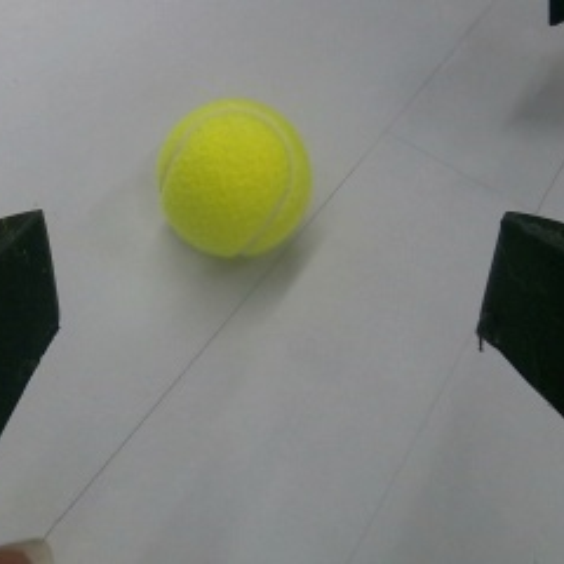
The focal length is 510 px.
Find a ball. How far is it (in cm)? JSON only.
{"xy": [236, 177], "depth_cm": 19.4}
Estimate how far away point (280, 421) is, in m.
0.205
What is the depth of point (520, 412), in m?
0.215
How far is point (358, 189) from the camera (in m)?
0.272
